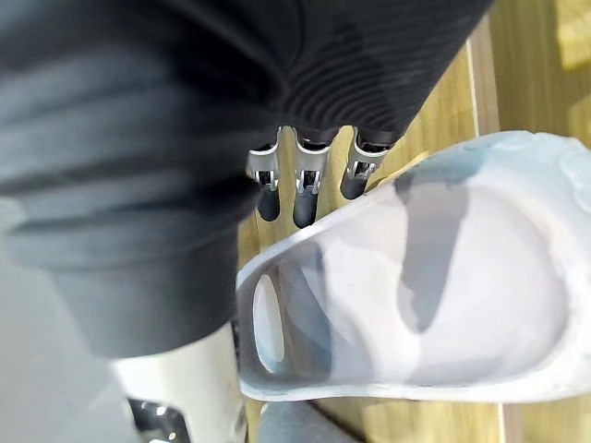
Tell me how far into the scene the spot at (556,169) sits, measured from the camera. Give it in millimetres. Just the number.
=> 77
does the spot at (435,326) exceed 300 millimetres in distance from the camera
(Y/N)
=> N
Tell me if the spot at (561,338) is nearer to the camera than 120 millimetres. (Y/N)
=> Y
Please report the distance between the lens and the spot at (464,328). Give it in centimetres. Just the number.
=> 10.4
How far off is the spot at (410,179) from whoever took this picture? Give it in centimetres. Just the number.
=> 9.9
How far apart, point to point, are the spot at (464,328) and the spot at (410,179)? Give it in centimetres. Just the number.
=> 6.0
